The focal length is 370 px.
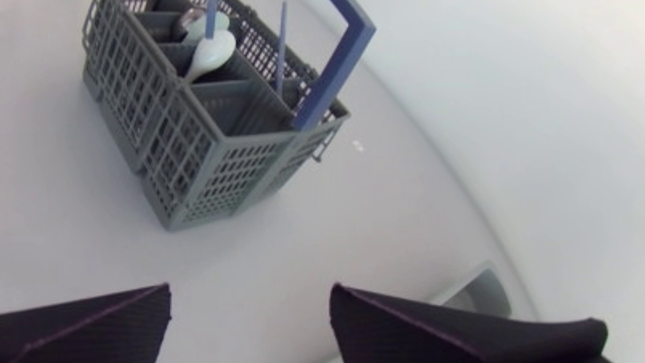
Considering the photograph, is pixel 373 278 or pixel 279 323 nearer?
pixel 279 323

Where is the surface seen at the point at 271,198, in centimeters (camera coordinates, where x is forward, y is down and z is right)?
(37.3, 1.7, -5.2)

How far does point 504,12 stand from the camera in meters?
0.61

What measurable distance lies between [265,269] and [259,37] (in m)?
0.23

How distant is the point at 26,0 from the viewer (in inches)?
12.94

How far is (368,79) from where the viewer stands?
769 millimetres

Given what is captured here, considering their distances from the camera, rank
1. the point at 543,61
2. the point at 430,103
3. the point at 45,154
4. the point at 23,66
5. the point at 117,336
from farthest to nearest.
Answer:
the point at 430,103, the point at 543,61, the point at 23,66, the point at 45,154, the point at 117,336

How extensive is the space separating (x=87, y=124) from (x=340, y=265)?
0.952ft

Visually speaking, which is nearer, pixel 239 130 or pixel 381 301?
pixel 381 301

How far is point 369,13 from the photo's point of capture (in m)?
0.80

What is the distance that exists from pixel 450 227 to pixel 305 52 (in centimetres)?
40.8

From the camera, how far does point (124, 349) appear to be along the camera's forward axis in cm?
6.7

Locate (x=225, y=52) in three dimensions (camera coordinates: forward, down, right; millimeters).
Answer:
(274, -105, -75)

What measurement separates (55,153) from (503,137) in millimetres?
721

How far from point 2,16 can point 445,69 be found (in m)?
0.78

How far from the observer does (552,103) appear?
58.5cm

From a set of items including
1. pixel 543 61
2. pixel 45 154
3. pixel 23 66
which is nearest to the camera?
pixel 45 154

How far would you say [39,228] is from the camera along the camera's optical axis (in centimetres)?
20.6

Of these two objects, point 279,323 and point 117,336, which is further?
point 279,323

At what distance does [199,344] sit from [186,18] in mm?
268

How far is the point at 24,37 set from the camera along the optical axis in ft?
0.96

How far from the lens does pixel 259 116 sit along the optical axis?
0.924 feet

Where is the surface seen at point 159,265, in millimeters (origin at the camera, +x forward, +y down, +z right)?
(254, 65, -123)
